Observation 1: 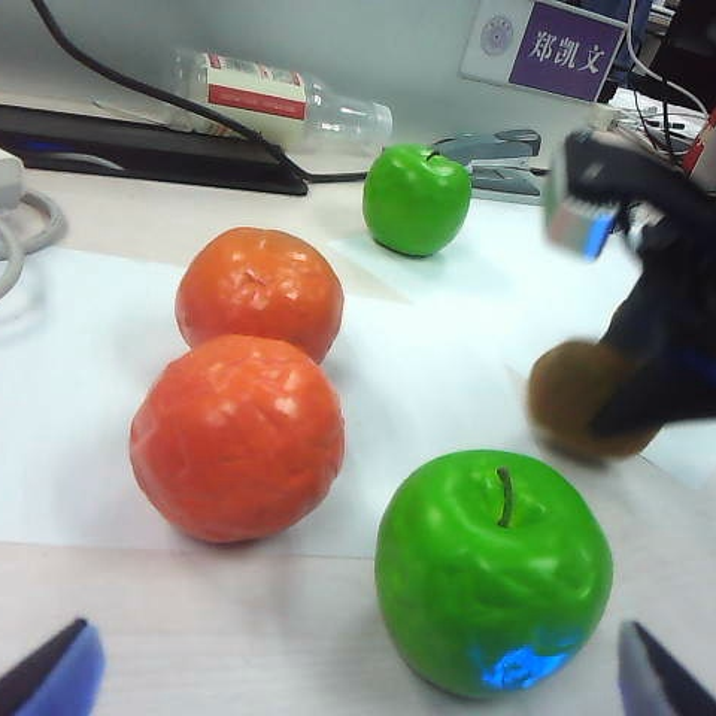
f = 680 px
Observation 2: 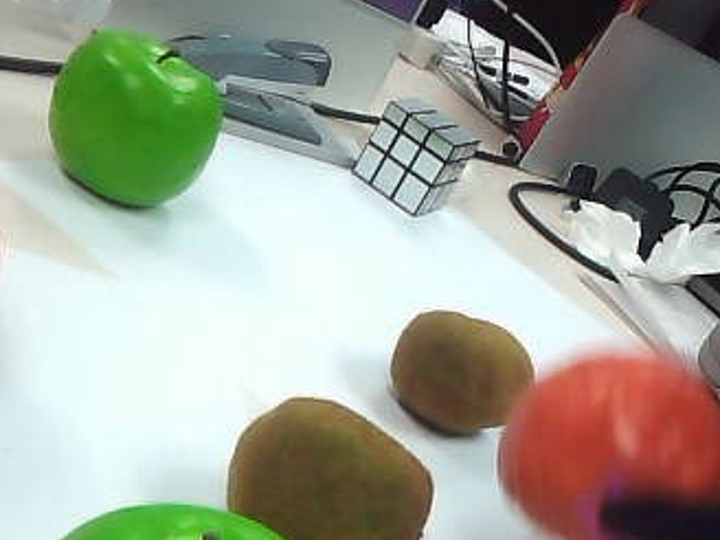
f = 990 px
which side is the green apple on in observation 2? left
